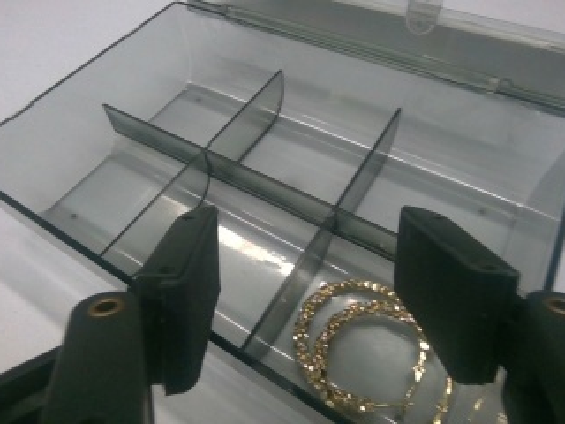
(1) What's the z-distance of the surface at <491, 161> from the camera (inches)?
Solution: About 6.2 in
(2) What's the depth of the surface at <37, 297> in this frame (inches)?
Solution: About 5.8 in
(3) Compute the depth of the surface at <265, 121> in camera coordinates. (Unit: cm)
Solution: About 18.7 cm
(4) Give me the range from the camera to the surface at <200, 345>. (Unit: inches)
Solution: About 2.9 in
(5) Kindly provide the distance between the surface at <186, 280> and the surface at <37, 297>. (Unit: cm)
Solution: About 11.7 cm
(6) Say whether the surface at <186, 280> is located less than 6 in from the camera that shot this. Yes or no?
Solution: Yes
